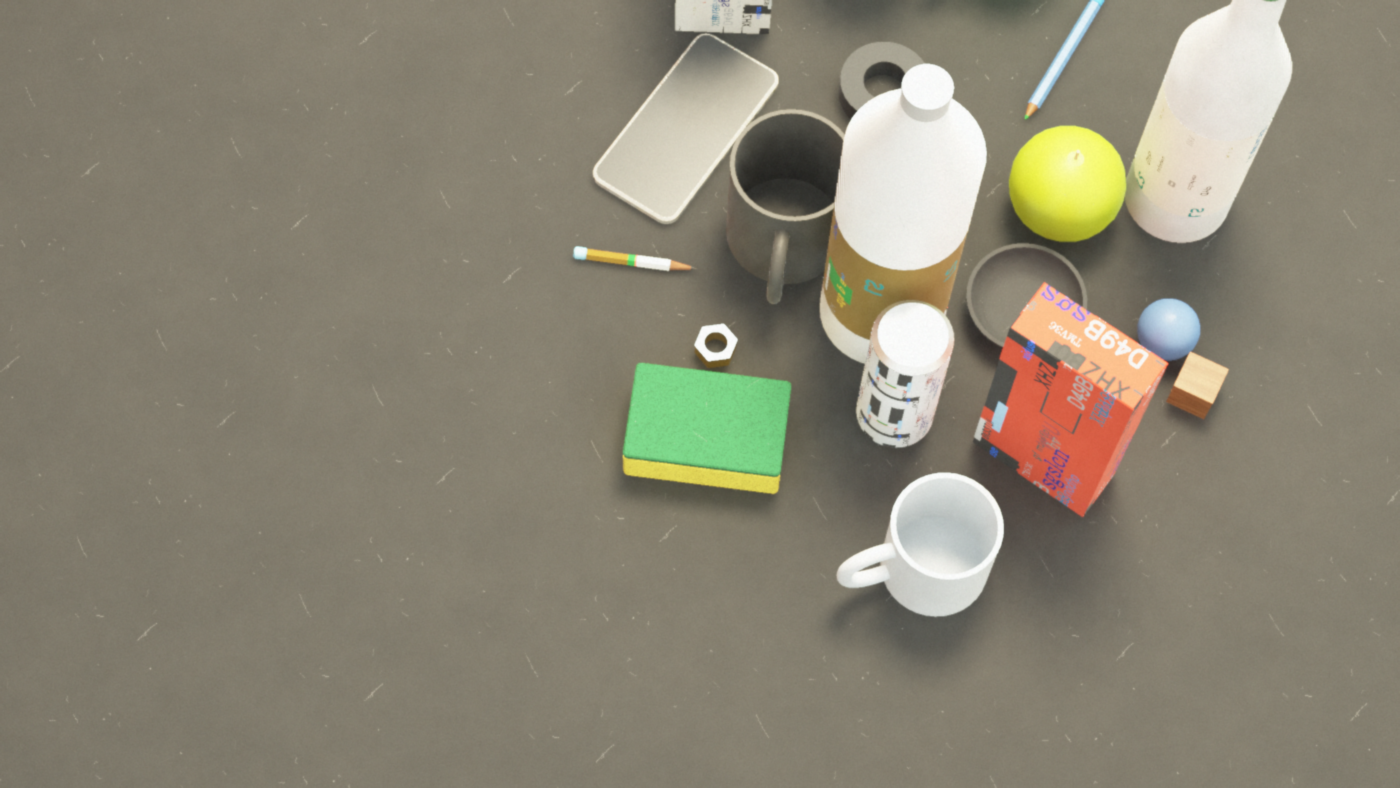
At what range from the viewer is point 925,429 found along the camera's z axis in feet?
5.464

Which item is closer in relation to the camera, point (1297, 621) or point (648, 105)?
point (1297, 621)

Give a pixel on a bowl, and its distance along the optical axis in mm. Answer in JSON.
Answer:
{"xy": [1016, 285], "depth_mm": 1725}

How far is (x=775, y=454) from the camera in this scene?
163.6cm

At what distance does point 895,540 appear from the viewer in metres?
1.570

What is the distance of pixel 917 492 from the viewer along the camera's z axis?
1601 mm

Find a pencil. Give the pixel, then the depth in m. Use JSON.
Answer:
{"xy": [1063, 56], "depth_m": 1.792}

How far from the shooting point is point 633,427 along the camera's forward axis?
64.63 inches

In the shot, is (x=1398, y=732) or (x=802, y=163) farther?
(x=802, y=163)

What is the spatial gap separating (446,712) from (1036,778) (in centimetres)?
38.8

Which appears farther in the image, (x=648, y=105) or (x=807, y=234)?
(x=648, y=105)

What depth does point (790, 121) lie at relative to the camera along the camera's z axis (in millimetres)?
1678

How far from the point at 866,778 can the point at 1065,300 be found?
13.33 inches

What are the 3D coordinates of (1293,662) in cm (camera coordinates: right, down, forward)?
(39.5, 17.9, 162.5)

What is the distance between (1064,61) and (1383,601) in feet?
1.491

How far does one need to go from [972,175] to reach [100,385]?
0.626 metres

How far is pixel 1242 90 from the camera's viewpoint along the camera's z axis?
5.118ft

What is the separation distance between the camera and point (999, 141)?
5.819 feet

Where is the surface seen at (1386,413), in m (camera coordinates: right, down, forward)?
(0.477, 0.014, 1.696)
